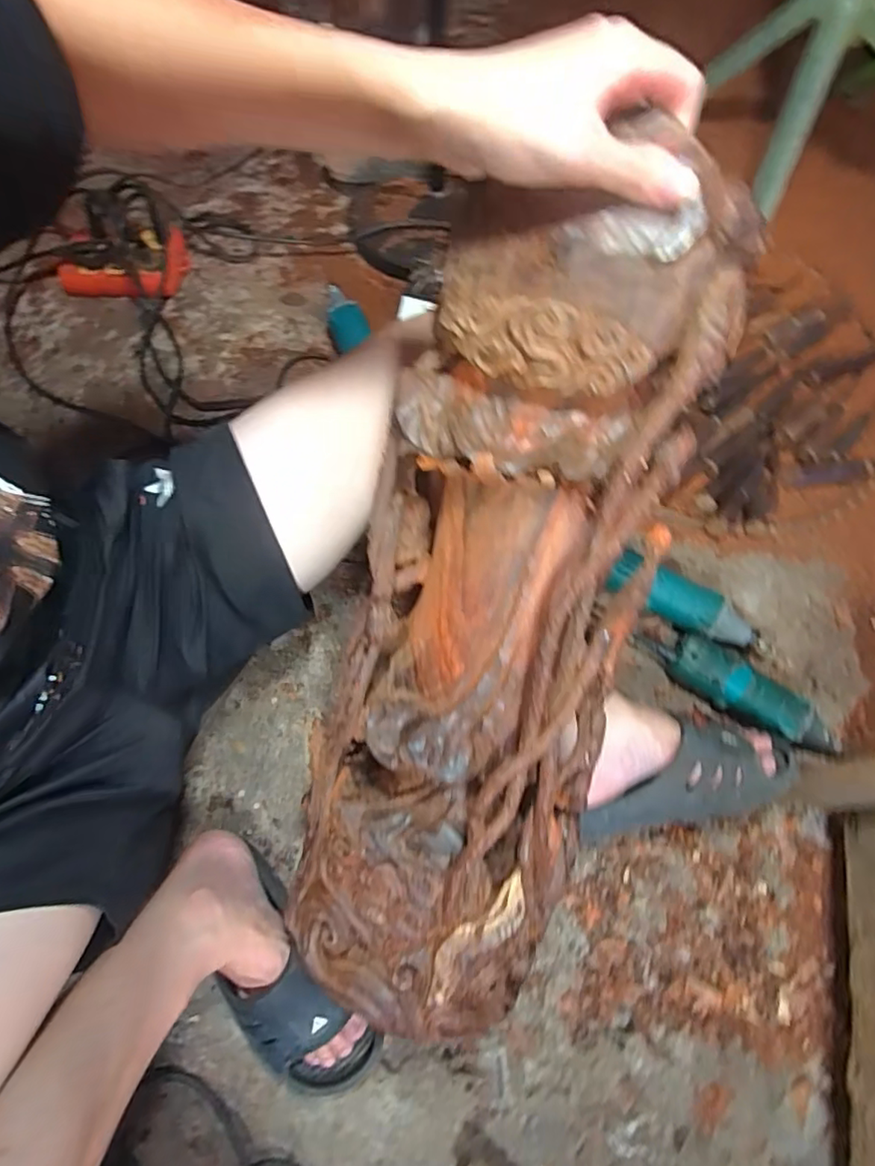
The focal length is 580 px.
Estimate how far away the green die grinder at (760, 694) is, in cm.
64.3
